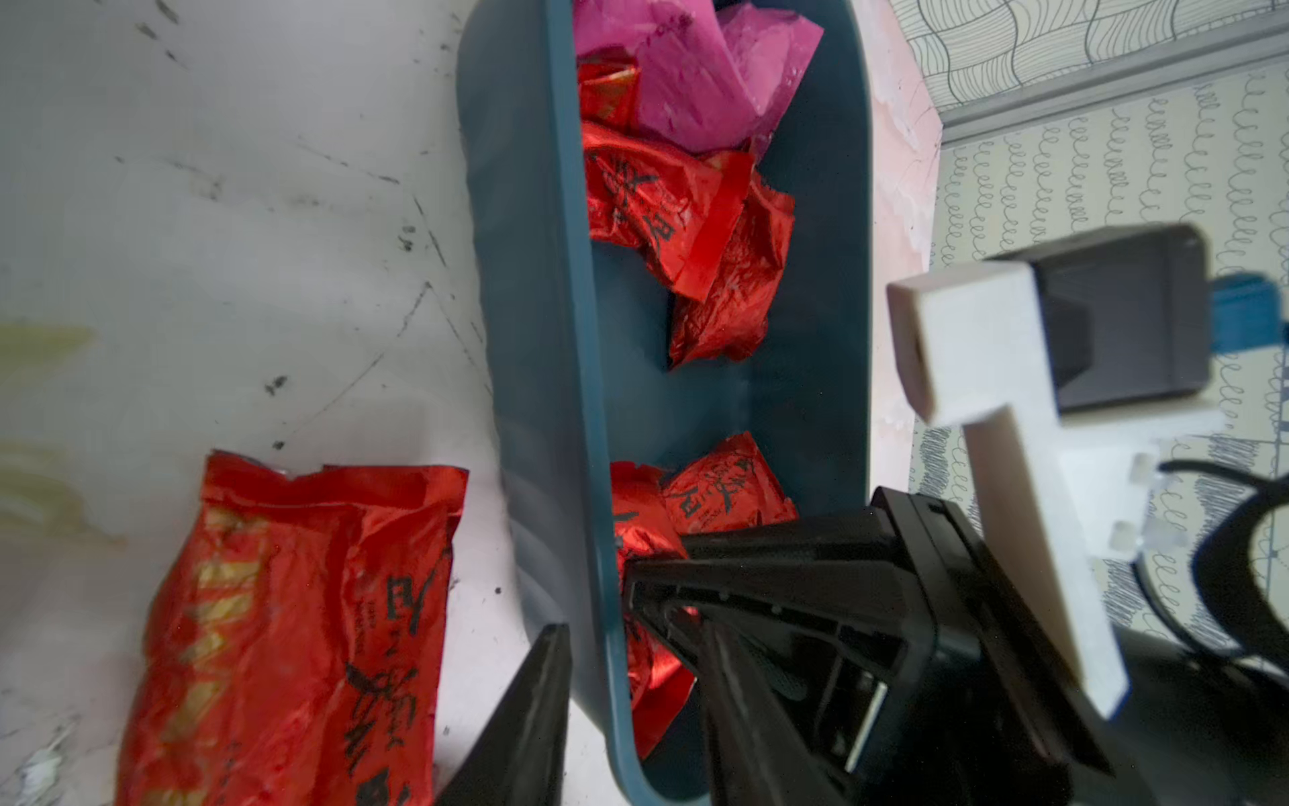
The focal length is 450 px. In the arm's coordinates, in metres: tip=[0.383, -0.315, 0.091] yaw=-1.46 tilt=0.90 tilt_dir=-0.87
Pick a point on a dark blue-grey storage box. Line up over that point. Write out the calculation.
Dark blue-grey storage box: pixel (593, 404)
Spot straight below the gripper: (601, 628)
Gap right in the picture: about -0.008 m
Gap up in the picture: about 0.048 m
Picture right, in the arm's axes = (cos(yaw), sin(yaw)) = (cos(-1.46), sin(-1.46)) = (0.111, -0.994)
Picture up, in the arm's axes = (-sin(yaw), cos(yaw)) = (0.994, 0.111)
Move = gap right * picture right + gap up * picture up = -0.008 * (0.111, -0.994) + 0.048 * (0.994, 0.111) = (0.047, 0.013) m
New position = tip + move = (0.383, -0.315) + (0.047, 0.013) = (0.430, -0.302) m
Length of the move = sqrt(0.047^2 + 0.013^2) = 0.049 m
Already lined up (within 0.02 m)? 0.049 >= 0.02, so no
